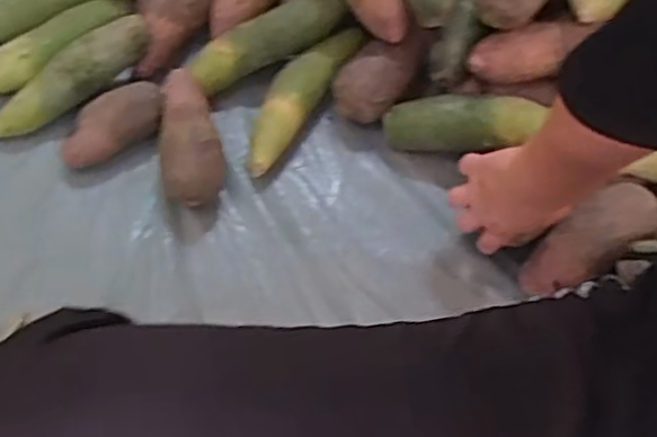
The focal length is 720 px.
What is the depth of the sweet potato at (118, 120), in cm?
76.2
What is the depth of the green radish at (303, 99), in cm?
78.3
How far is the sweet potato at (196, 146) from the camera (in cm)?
75.2
